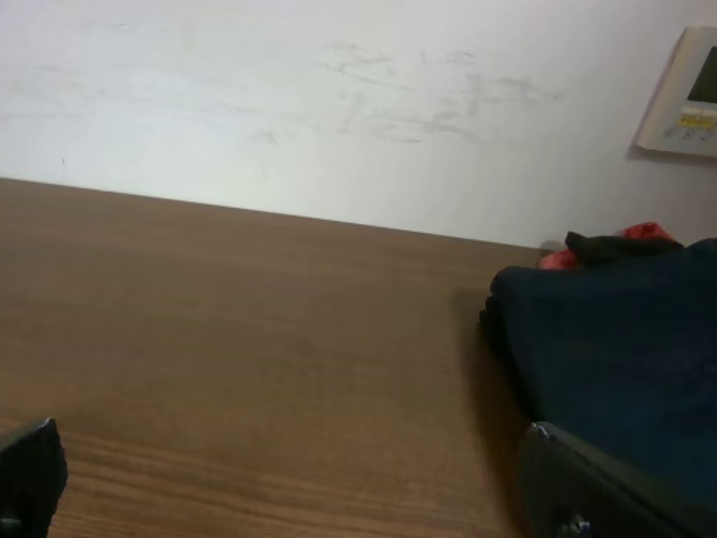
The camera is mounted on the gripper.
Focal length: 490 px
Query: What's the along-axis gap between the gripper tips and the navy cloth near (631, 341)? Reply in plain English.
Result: The navy cloth near (631, 341) is 238mm ahead.
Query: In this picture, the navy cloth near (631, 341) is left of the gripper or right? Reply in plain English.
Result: Easy: right.
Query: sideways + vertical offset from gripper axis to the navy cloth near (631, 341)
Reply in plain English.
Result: Shift 257mm right and 131mm down.
